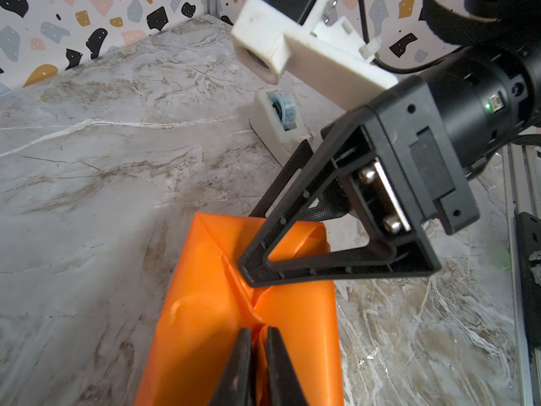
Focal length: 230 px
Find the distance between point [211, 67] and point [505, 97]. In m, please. roughly 0.448 metres
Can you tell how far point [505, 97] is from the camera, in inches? roughly 4.6 inches
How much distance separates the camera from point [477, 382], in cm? roughly 23.0 centimetres
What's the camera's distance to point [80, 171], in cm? roughly 26.9 centimetres
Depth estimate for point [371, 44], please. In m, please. roughly 0.131 metres
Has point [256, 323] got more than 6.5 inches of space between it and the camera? no
